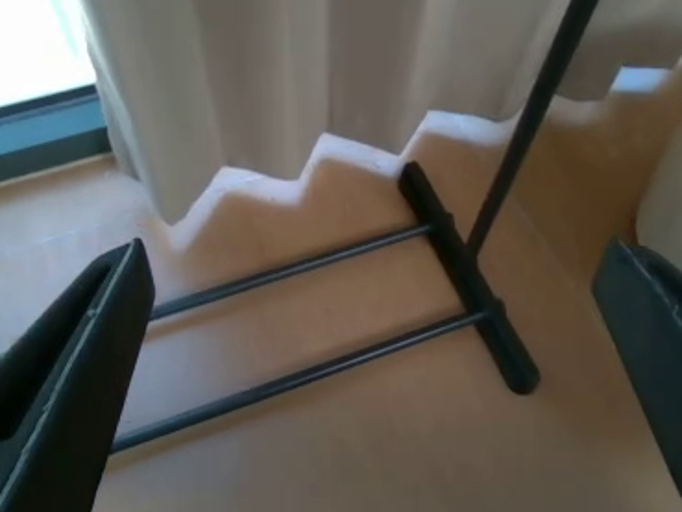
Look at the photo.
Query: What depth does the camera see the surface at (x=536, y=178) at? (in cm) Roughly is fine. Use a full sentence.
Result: The surface at (x=536, y=178) is at a depth of 106 cm.
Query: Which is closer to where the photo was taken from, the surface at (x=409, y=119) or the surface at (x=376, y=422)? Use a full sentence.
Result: Looking at the surface at (x=409, y=119) and the surface at (x=376, y=422), what sits nearer the lens is the surface at (x=376, y=422).
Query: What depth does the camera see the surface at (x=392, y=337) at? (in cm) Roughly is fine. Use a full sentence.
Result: The range from the camera to the surface at (x=392, y=337) is 88 cm.
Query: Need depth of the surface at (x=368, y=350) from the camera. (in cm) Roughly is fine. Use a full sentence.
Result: The depth of the surface at (x=368, y=350) is 85 cm.
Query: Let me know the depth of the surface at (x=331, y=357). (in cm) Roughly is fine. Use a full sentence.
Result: The camera sees the surface at (x=331, y=357) at a depth of 86 cm.
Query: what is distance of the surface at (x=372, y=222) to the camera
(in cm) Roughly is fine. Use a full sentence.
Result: The surface at (x=372, y=222) appears at a camera distance of 99 cm.
